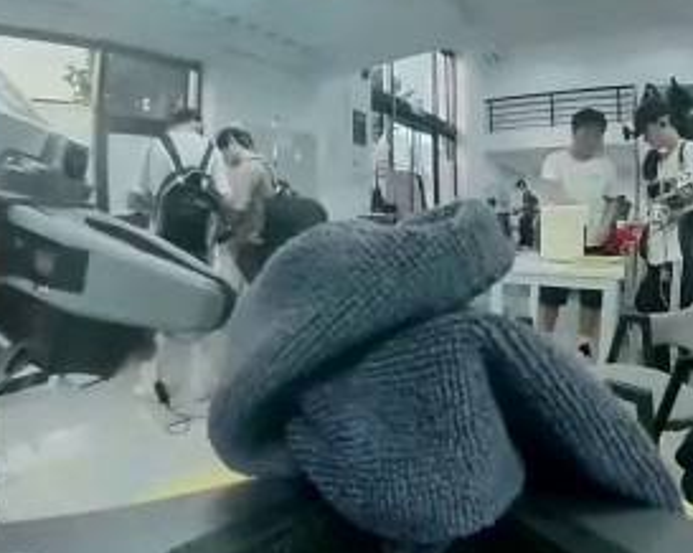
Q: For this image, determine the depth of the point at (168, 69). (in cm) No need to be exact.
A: Approx. 323 cm
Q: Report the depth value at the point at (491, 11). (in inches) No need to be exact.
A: Approx. 116 in
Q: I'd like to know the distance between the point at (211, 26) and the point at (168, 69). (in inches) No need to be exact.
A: Approx. 22 in
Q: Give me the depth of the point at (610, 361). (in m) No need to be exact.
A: Approx. 1.23 m
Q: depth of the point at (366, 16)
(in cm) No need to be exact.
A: Approx. 300 cm
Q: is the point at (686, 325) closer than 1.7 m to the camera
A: Yes
